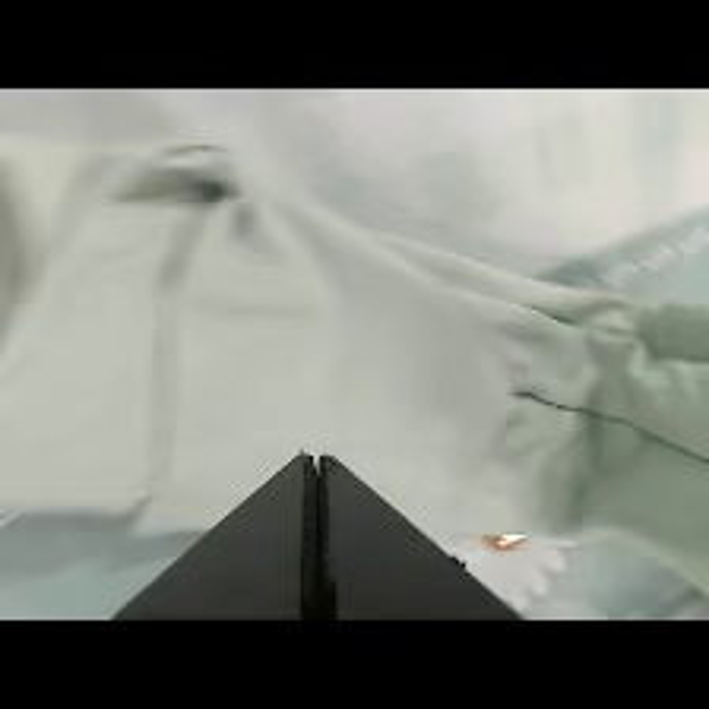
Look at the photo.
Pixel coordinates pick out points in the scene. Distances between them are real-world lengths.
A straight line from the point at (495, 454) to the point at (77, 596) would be 9.2 in long.
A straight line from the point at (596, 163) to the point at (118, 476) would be 12.3 in long.
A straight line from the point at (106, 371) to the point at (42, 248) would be 2.3 in long.
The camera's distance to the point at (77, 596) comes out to 13.2 in.
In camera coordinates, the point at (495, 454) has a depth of 17.1 in.
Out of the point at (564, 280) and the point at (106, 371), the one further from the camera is the point at (564, 280).
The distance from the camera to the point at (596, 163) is 17.2 in.
